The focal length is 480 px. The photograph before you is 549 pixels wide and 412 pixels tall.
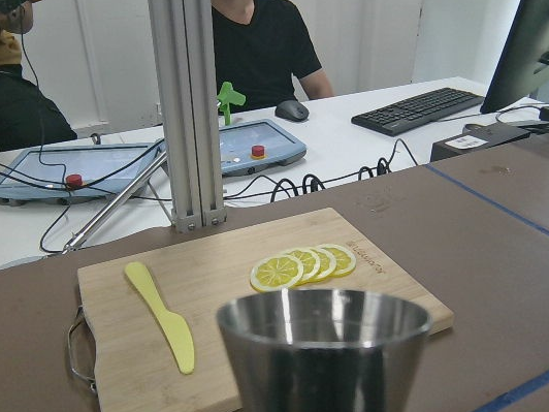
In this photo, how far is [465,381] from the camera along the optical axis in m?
0.413

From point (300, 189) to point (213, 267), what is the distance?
0.334 m

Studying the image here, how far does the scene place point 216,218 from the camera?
2.067 feet

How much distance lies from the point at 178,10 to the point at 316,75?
3.618 ft

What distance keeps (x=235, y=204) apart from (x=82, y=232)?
10.81 inches

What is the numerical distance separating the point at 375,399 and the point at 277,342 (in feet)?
0.076

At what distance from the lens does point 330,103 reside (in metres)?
1.441

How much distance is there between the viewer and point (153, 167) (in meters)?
0.938

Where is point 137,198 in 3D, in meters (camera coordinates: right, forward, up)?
(-0.263, 0.924, 0.014)

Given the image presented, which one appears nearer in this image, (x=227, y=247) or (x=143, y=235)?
(x=227, y=247)

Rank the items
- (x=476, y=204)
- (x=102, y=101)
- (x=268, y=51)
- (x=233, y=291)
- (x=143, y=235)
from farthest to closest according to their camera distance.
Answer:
(x=102, y=101) → (x=268, y=51) → (x=476, y=204) → (x=143, y=235) → (x=233, y=291)

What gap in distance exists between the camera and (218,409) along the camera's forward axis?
379mm

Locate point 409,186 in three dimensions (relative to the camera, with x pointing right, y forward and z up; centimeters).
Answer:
(20.8, 74.2, 3.0)

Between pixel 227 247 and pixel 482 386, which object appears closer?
pixel 482 386

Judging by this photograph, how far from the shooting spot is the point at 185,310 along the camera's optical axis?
0.472m

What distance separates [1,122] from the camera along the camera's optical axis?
1253 millimetres

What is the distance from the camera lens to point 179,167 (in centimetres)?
57.8

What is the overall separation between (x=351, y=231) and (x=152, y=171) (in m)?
0.483

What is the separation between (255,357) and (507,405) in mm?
382

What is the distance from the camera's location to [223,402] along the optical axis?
14.93 inches

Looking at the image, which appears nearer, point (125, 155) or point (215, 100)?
point (215, 100)

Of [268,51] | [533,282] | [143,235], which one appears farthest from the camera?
[268,51]

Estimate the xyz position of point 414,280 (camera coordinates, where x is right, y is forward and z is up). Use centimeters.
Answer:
(15.0, 51.2, -8.0)
